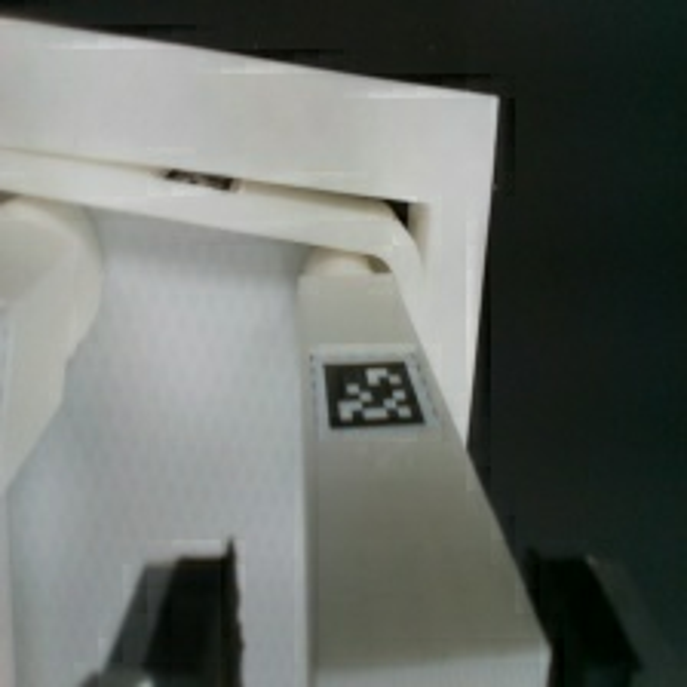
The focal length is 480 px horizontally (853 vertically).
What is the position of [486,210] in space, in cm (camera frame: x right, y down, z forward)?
(4.6, -2.4, 16.3)

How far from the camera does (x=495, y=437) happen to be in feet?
0.681

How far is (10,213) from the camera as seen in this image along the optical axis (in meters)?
0.144

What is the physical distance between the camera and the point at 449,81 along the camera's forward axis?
0.181 metres

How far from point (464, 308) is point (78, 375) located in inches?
5.65

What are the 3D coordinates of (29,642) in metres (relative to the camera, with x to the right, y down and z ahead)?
(-0.131, 0.070, 0.199)

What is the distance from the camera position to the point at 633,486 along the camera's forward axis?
220 millimetres

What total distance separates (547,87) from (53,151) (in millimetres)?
170

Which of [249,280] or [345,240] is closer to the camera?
[345,240]

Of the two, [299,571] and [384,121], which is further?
[299,571]

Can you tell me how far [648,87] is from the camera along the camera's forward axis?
0.190 meters

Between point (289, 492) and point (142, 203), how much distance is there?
87 mm

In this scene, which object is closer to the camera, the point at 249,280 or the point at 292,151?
the point at 292,151

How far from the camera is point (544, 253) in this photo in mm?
196

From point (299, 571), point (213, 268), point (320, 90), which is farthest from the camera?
point (299, 571)

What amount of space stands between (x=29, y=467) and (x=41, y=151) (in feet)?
0.260

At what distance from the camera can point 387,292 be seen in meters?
0.153

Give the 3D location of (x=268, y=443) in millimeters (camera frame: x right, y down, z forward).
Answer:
(-32, 24, 196)

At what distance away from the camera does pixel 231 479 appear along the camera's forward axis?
0.197 m

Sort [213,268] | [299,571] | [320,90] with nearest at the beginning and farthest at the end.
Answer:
1. [320,90]
2. [213,268]
3. [299,571]

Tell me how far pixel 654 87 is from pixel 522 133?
54 millimetres

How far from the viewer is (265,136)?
0.151 metres

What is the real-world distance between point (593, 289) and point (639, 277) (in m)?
0.020
